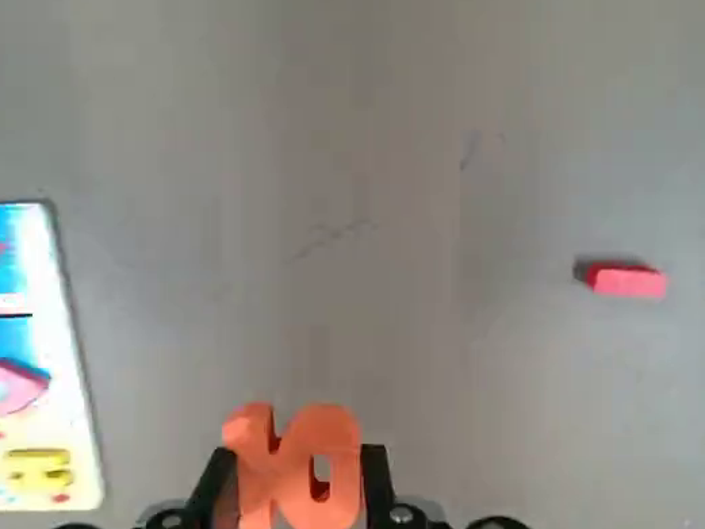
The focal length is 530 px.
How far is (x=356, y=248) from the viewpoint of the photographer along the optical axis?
0.257 meters

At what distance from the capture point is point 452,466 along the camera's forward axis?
0.280 meters

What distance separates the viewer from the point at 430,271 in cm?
25.8

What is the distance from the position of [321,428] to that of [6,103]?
22.8 centimetres

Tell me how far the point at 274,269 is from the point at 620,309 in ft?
0.561

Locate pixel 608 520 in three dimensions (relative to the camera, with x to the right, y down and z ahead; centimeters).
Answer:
(13.9, 13.9, 28.2)

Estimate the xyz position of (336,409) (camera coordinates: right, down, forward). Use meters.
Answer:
(-0.005, 0.042, 0.149)

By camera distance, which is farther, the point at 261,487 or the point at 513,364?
the point at 513,364

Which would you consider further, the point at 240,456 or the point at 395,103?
the point at 395,103

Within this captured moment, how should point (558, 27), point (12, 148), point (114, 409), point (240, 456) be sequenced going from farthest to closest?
point (114, 409) > point (12, 148) > point (558, 27) > point (240, 456)

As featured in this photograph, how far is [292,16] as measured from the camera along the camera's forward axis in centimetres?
23.7

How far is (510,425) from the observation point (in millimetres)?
273

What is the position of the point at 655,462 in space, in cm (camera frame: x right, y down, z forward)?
(15.8, 10.3, 27.4)

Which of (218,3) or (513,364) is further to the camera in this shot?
(513,364)

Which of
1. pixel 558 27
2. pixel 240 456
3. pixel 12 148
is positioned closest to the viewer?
pixel 240 456

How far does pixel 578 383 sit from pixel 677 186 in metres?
0.105

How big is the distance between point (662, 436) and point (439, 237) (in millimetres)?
157

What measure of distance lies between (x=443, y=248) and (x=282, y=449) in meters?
0.141

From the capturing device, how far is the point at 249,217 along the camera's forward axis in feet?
0.841

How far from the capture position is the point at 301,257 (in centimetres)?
26.0

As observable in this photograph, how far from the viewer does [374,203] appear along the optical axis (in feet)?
0.829

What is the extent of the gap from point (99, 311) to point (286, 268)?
104 mm

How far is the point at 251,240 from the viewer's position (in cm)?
25.9
